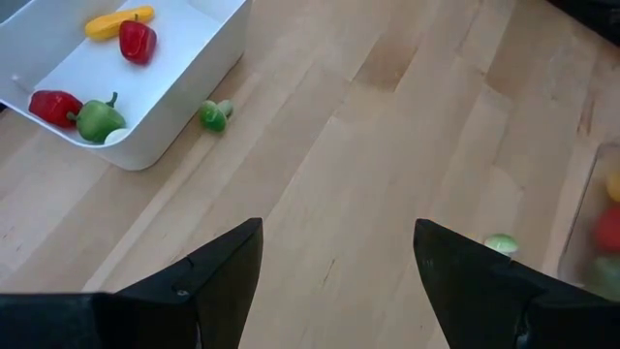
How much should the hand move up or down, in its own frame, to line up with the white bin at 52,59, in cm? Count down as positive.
-6.0
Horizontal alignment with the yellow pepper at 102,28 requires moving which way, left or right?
left
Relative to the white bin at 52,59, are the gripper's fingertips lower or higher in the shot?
lower
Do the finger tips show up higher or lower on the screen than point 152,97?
lower
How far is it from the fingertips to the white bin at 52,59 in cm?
32.0
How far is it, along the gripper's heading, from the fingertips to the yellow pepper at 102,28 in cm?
22.0
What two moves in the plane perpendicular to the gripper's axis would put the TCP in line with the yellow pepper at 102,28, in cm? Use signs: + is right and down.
(-20.6, -8.7)
